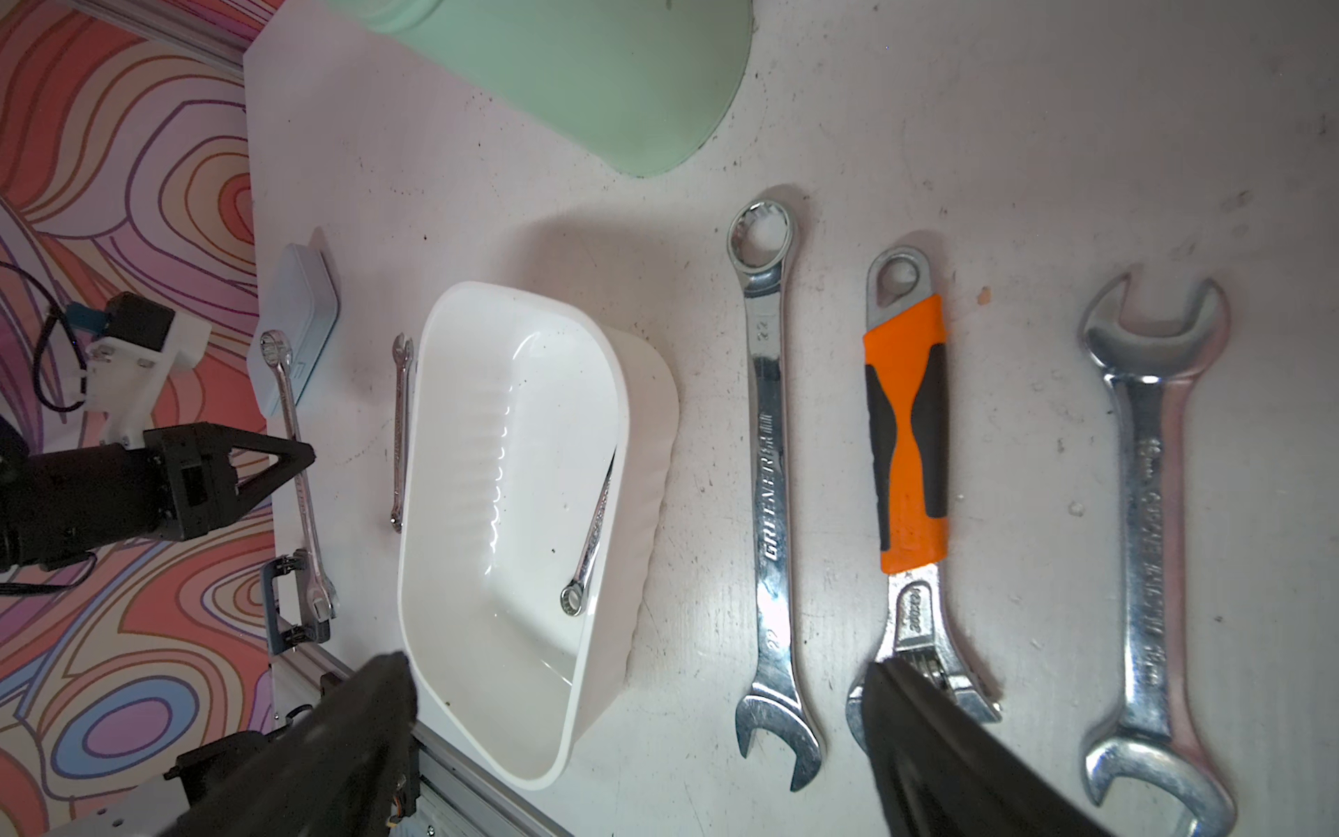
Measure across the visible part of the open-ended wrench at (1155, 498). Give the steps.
True size ≈ 14.1 cm
Opposite edges: (1153, 336), (1159, 787)
Size in the image = sqrt((1159 - 1153)^2 + (787 - 336)^2) = 451 px
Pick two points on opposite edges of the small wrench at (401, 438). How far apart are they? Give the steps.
True size ≈ 17.1 cm
Opposite edges: (400, 531), (403, 333)
Size in the image = sqrt((403 - 400)^2 + (531 - 333)^2) = 198 px
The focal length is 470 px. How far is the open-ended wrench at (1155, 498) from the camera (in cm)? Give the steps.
Distance from the camera = focal length * true size / size in the image = 470 * 14.1 / 451 = 14.7 cm
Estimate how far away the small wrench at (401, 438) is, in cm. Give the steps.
Distance from the camera = focal length * true size / size in the image = 470 * 17.1 / 198 = 40.6 cm
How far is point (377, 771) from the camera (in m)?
0.084
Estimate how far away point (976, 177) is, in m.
0.179
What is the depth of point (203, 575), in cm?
61.2
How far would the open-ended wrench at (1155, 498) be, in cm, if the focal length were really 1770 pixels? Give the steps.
Distance from the camera = focal length * true size / size in the image = 1770 * 14.1 / 451 = 55.3 cm
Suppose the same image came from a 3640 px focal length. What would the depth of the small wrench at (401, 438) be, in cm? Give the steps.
Distance from the camera = focal length * true size / size in the image = 3640 * 17.1 / 198 = 314.4 cm
